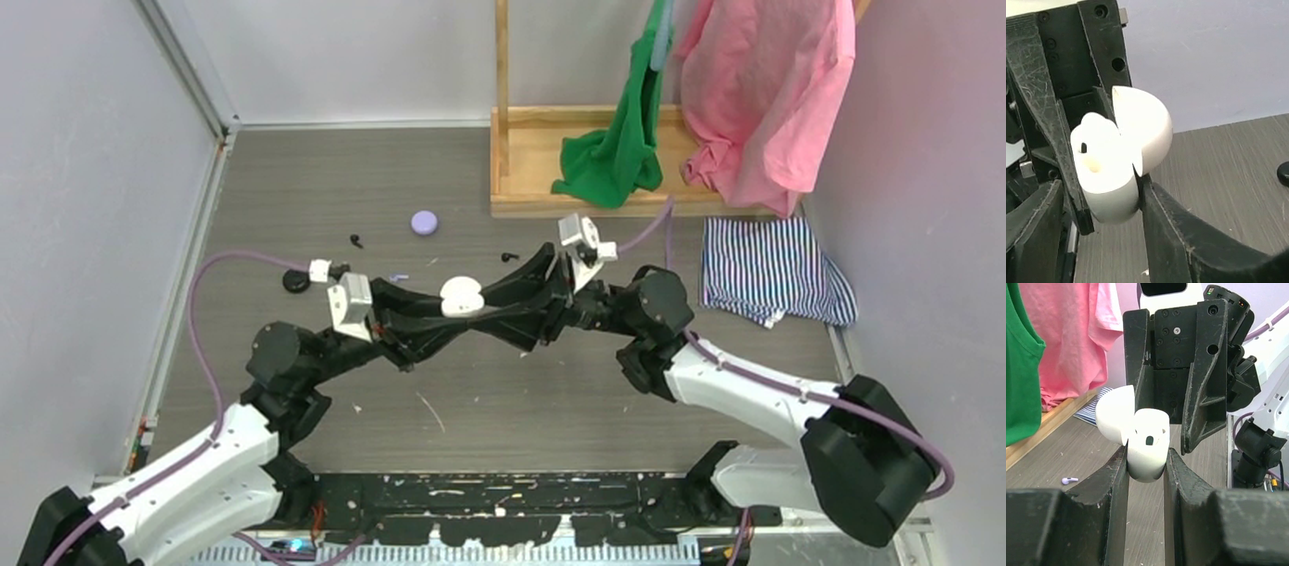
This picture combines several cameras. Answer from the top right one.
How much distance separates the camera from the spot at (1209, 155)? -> Roughly 65.4 centimetres.
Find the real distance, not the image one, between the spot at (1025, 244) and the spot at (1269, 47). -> Roughly 71.9 centimetres.
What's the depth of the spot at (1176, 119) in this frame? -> Roughly 79.4 centimetres.
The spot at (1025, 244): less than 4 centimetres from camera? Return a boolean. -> False
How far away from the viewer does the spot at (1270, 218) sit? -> Roughly 51.3 centimetres.
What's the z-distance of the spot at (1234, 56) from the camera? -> Roughly 72.7 centimetres.
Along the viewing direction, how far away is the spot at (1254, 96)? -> Roughly 77.4 centimetres.
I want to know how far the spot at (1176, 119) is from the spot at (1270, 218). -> Roughly 33.6 centimetres.
